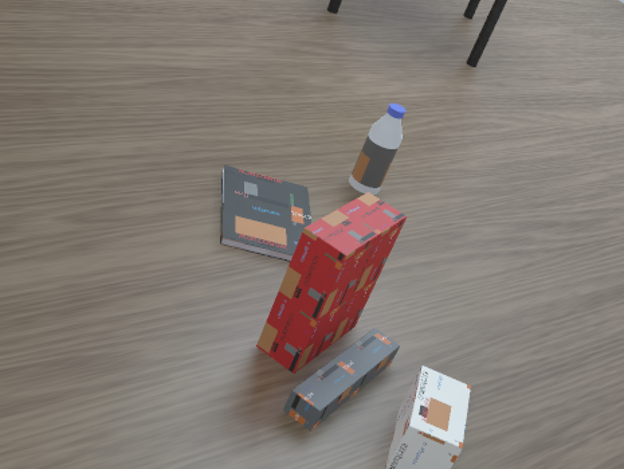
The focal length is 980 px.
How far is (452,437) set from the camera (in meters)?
1.161

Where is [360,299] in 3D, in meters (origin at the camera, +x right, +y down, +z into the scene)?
(0.067, 0.089, 1.351)

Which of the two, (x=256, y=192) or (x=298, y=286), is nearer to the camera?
(x=298, y=286)

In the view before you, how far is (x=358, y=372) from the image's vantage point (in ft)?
4.171

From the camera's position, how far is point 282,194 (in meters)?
1.630

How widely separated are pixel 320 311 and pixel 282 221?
35.8 centimetres

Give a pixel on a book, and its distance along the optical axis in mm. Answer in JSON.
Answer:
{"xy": [262, 212], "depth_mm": 1560}

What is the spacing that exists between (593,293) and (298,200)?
0.562 metres

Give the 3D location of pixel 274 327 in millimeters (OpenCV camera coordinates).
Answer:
(-49, 121, 1276)

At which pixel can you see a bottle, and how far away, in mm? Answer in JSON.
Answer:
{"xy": [379, 151], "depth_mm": 1712}

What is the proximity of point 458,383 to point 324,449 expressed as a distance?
0.651ft

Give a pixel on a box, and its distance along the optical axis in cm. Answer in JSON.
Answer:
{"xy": [430, 429], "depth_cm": 115.9}

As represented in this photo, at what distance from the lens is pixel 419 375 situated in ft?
4.085

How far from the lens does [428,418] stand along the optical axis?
1174 mm

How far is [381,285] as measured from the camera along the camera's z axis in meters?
1.530

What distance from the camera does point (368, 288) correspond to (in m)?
1.354

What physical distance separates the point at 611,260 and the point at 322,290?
86.8 centimetres

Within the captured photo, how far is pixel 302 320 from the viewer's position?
124.7cm
